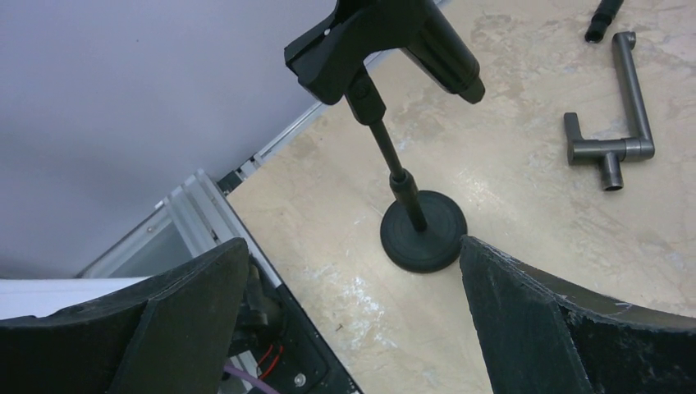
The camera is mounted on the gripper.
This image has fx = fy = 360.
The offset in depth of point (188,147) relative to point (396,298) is 134 mm.
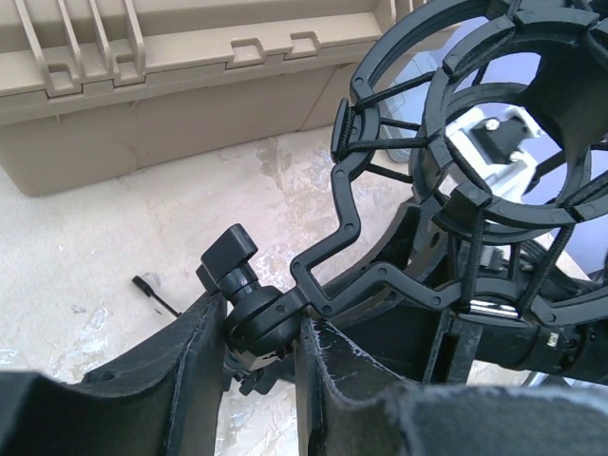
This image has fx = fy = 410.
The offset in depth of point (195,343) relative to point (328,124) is -431 mm.
